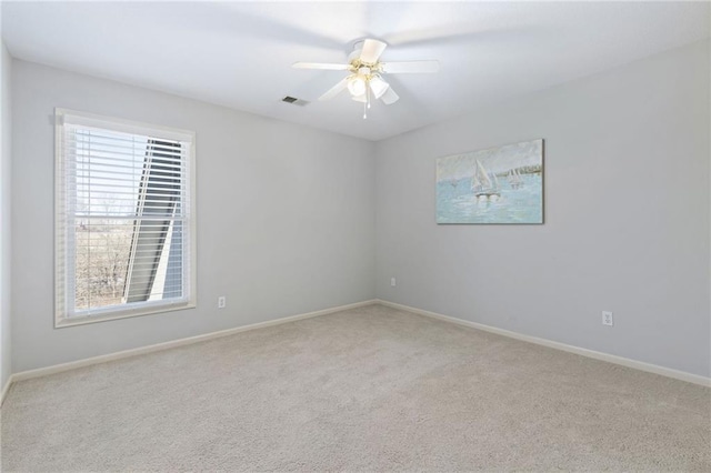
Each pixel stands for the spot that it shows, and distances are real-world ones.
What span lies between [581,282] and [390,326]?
203 cm

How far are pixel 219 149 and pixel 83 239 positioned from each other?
1.52 m

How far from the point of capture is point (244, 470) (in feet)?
5.47

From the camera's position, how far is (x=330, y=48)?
2.54 metres

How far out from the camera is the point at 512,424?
203 cm

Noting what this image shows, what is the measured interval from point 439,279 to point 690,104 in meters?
2.80

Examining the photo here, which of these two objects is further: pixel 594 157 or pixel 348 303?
pixel 348 303

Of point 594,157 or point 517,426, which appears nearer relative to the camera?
point 517,426

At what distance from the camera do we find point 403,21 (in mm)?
2227

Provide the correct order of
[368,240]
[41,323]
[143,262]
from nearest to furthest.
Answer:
1. [41,323]
2. [143,262]
3. [368,240]

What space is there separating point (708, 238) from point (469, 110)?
241 centimetres

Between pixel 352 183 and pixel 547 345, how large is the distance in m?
3.16

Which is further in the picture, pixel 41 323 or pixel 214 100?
pixel 214 100

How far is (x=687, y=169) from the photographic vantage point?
257cm

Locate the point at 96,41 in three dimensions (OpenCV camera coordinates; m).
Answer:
(-1.88, -1.42, 2.46)

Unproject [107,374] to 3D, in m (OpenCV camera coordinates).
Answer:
(-2.02, 1.13, 2.76)

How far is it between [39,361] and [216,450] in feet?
6.74

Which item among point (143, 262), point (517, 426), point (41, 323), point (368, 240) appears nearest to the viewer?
point (517, 426)

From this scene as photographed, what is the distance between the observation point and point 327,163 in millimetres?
4707

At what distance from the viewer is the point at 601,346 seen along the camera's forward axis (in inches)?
119

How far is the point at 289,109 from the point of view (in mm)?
3836

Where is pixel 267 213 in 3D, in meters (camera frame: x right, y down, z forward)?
(-1.07, -0.28, 4.11)

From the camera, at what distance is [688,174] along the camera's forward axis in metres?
2.57
